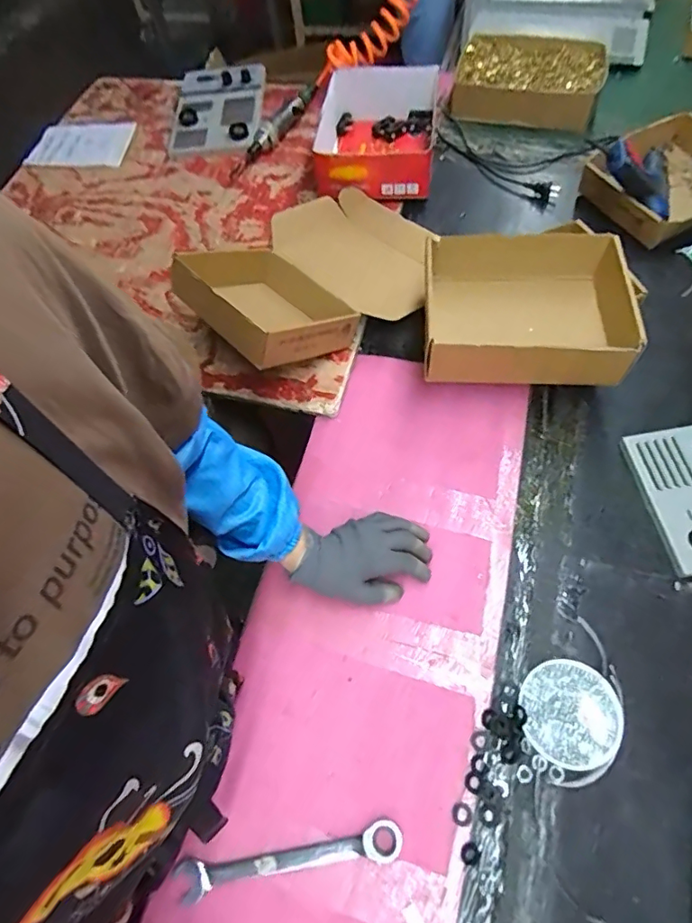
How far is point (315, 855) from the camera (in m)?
0.475
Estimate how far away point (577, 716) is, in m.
0.517
